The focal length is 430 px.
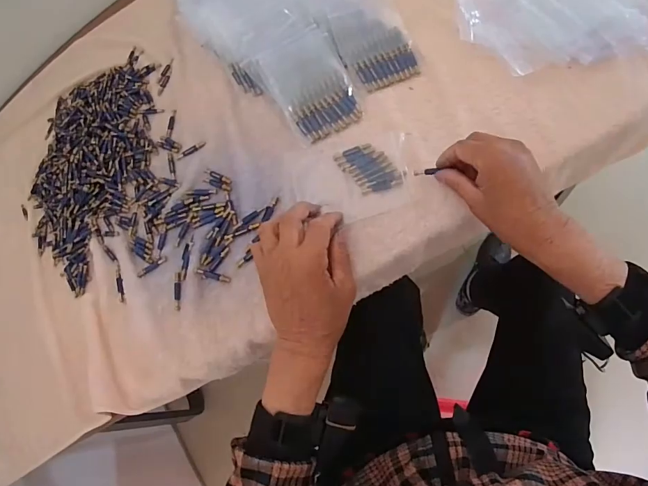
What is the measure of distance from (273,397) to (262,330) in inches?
2.61

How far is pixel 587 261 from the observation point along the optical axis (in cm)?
28.8

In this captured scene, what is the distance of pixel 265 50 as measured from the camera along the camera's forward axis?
0.430 m

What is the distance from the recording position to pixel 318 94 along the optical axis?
1.439 ft

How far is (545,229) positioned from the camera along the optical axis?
0.980ft

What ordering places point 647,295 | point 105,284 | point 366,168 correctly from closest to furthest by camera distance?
1. point 647,295
2. point 366,168
3. point 105,284

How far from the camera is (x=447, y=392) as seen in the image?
1015 mm

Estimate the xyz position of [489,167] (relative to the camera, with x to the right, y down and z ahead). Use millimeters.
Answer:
(128, -60, 314)

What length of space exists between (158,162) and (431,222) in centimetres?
32.8

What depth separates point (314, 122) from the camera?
43.6cm

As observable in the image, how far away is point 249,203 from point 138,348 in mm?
198

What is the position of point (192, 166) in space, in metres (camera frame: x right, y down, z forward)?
(-0.151, -0.087, 0.469)

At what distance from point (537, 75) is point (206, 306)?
0.418 meters

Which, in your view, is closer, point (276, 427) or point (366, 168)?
point (276, 427)

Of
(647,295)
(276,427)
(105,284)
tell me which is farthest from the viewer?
(105,284)

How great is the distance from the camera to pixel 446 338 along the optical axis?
110.4 centimetres

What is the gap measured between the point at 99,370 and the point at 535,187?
0.479 metres

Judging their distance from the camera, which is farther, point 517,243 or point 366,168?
point 366,168

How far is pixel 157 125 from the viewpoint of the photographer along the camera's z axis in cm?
50.8

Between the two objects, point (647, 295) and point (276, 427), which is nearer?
point (647, 295)

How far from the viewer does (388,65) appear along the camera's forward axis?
1.430 feet

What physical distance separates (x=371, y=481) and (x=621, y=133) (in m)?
0.470

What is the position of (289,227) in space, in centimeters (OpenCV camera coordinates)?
(-3.1, -1.4, 37.7)
